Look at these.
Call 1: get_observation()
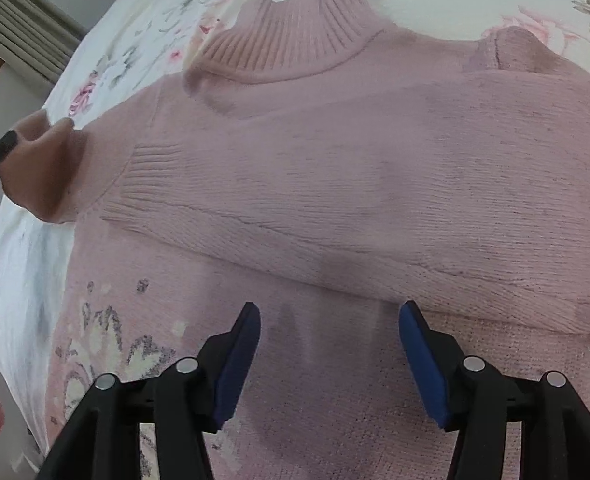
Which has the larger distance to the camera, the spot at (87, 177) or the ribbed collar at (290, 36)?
The spot at (87, 177)

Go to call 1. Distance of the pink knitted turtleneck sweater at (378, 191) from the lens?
14.5 centimetres

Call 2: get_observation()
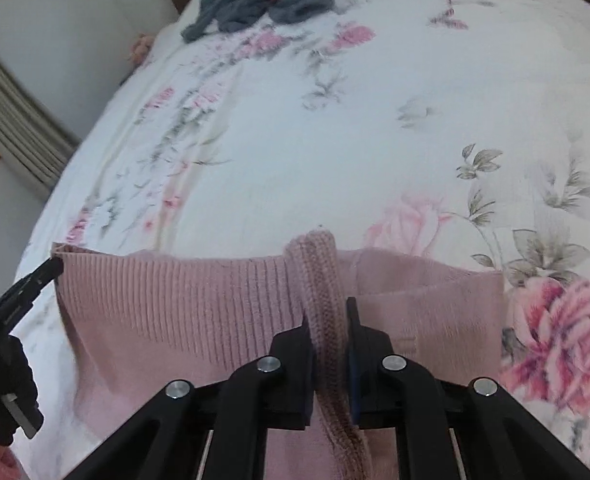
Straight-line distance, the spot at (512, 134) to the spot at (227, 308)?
29.9 centimetres

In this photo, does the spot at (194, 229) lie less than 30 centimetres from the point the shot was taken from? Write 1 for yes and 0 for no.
0

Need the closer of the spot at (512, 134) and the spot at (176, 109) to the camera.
The spot at (512, 134)

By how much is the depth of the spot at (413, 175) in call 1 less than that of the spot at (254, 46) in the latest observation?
46.3 centimetres

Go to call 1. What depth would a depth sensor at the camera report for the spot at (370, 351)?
12.6 centimetres

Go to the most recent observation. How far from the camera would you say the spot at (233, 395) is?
7.1 centimetres

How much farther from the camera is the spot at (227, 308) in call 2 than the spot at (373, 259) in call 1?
4.3 centimetres

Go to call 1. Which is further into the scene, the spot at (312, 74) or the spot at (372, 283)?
The spot at (312, 74)

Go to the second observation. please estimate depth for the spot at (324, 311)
11.0 centimetres

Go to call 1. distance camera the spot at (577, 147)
9.6 centimetres

